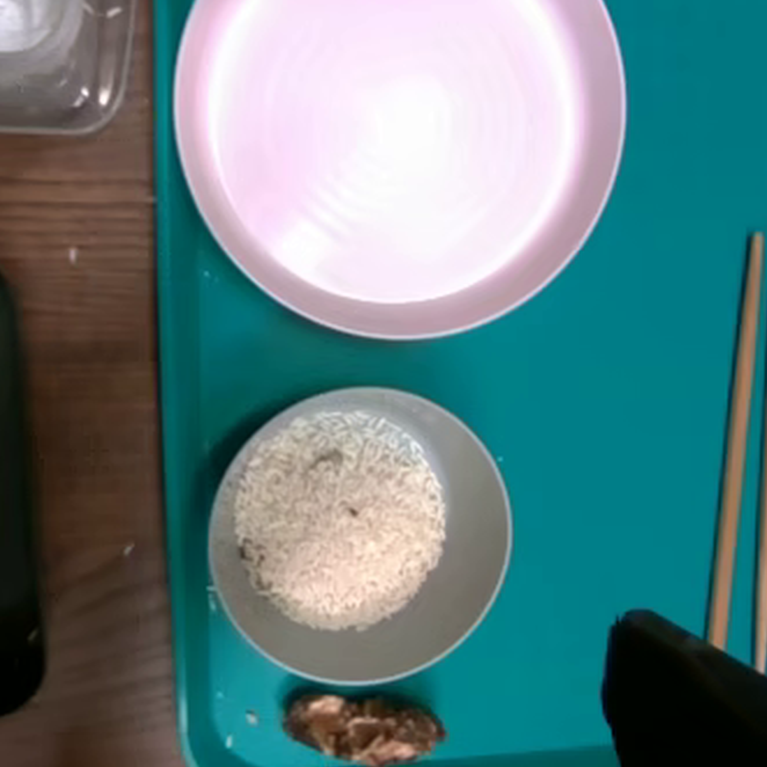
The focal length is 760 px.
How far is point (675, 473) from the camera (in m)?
0.355
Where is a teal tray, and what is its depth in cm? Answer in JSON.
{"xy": [585, 383], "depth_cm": 34.5}
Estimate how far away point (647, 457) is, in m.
0.352
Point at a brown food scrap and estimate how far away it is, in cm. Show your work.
Position in the image: (378, 733)
Edge pixels: (287, 710), (431, 746)
Size in pixels = sqrt((431 - 287)**2 + (746 - 710)**2) = 148 px
Actual size ~ 6.5 cm
Depth = focal length * actual size / size in pixels = 760 * 6.5 / 148 = 33.4 cm
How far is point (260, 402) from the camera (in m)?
0.331
